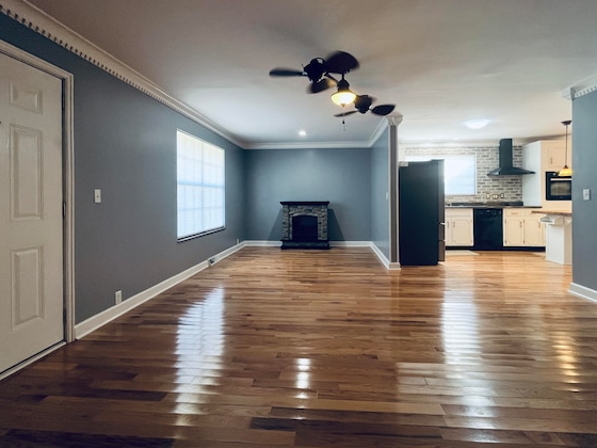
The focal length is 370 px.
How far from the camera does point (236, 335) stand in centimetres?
312

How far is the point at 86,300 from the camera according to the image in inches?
128

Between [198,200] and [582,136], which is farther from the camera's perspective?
[198,200]

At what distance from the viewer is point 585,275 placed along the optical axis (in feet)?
13.7

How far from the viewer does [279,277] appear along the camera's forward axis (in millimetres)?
5480

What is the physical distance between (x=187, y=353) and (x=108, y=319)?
1.23 metres

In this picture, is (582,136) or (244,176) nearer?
(582,136)

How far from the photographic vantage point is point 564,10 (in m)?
2.63

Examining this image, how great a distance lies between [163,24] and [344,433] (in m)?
3.05

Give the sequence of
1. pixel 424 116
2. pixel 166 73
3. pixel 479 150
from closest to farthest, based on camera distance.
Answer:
pixel 166 73 → pixel 424 116 → pixel 479 150

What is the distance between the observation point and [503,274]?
5481mm

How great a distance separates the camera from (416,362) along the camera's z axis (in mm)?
2525

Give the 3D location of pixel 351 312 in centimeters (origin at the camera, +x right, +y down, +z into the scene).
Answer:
(54, 90, 375)

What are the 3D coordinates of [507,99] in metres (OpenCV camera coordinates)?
(2.84, -1.68, 5.00)

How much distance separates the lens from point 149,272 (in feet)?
14.4

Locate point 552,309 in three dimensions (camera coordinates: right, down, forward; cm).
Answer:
(262, 89, 371)

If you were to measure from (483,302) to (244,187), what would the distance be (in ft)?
20.4

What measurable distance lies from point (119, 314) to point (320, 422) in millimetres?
2656

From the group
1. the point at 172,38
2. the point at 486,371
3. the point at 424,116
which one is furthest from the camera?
the point at 424,116

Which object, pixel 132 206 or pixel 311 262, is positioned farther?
pixel 311 262

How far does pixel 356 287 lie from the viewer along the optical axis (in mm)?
4825

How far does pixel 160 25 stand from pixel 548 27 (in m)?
3.01

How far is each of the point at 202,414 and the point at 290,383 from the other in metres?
0.56
